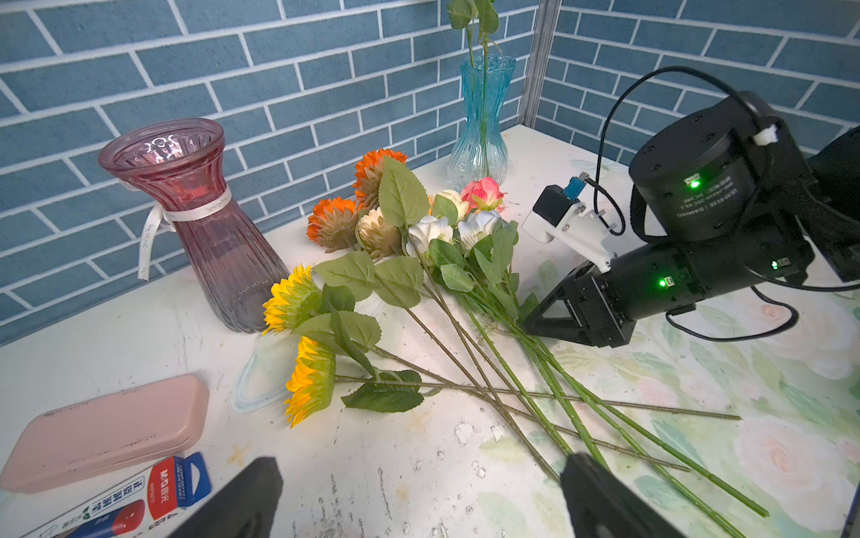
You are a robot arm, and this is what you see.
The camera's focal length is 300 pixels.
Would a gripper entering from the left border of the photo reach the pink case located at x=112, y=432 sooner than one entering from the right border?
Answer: yes
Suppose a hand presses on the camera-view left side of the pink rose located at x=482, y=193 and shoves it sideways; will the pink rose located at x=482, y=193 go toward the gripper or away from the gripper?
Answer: away from the gripper
